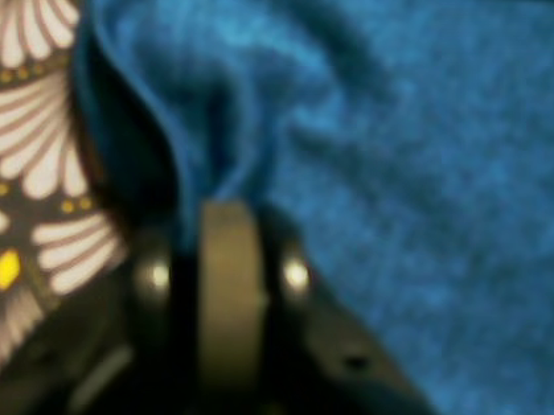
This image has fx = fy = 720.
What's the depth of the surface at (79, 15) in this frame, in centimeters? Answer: Looks like 13.3 centimeters.
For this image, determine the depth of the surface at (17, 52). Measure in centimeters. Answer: Estimated at 13.0 centimeters.
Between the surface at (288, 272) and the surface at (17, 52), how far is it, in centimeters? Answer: They're about 6.9 centimeters apart.
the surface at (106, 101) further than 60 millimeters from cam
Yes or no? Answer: yes
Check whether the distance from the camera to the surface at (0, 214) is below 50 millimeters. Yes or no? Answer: no
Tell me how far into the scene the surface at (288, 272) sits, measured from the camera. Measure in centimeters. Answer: Close to 9.8 centimeters.
